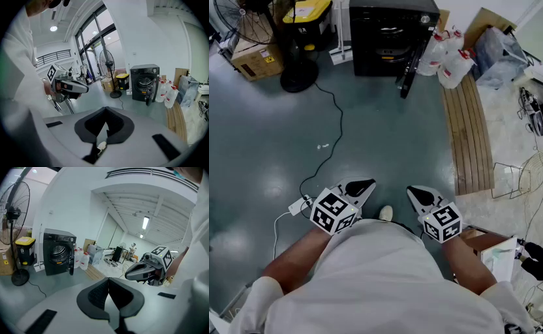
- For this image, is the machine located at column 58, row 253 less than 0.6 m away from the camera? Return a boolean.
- False
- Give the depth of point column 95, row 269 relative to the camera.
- 1.937 m
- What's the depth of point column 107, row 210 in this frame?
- 2.228 m
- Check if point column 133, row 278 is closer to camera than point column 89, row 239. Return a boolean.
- True
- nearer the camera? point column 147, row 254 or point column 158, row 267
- Point column 158, row 267
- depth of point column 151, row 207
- 1.167 m
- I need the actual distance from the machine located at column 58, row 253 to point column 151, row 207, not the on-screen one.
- 2.987 m
